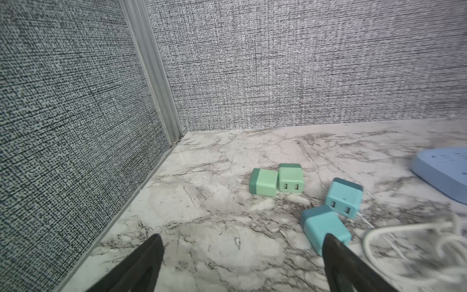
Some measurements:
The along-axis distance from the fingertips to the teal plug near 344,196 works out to 11.1 centimeters.
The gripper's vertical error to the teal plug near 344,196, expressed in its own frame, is 6.9 centimeters down.
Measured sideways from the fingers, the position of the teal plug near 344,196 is 14.6 centimeters right.
